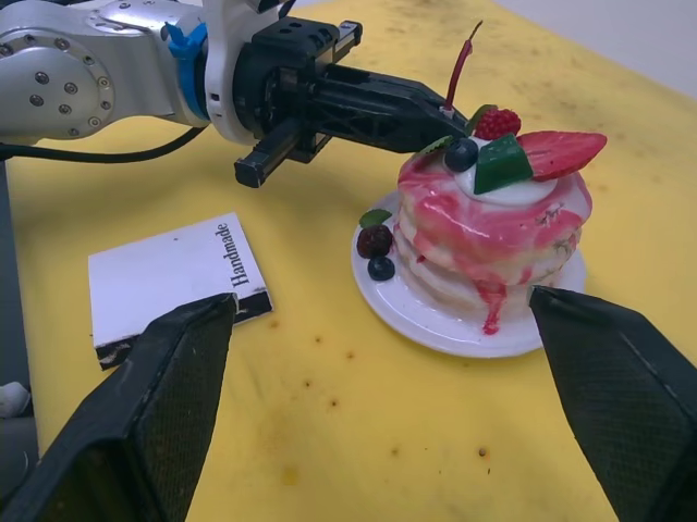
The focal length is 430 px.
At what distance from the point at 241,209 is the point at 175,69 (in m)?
0.087

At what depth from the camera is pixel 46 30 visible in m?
0.193

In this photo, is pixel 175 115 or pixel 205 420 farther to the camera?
pixel 175 115

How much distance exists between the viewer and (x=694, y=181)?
0.286 m

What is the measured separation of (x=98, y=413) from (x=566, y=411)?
0.086 meters

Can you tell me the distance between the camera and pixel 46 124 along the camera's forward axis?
0.693ft

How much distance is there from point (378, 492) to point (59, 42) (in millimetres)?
246

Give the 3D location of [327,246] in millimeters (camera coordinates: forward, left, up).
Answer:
(246, 13, 6)

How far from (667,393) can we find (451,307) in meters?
0.138

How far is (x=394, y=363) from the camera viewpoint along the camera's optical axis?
20.3 cm

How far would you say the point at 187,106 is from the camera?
224 millimetres

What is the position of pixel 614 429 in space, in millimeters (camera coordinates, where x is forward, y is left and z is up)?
(72, -45, -29)

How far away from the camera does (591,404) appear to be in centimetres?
7.7

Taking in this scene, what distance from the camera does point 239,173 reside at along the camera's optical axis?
0.186 m

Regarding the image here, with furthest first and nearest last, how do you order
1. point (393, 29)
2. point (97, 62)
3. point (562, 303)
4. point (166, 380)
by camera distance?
point (393, 29)
point (97, 62)
point (562, 303)
point (166, 380)

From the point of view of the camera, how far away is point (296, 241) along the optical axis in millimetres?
249

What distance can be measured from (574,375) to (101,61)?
241mm

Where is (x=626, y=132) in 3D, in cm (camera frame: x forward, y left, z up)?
(32.2, -21.3, 9.7)

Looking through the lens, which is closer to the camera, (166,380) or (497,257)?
(166,380)

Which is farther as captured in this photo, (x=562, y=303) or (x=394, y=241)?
(x=394, y=241)

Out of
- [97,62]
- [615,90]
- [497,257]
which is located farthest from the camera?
[615,90]

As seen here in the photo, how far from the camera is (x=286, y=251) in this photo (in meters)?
0.244

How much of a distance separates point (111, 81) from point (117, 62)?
0.010 m
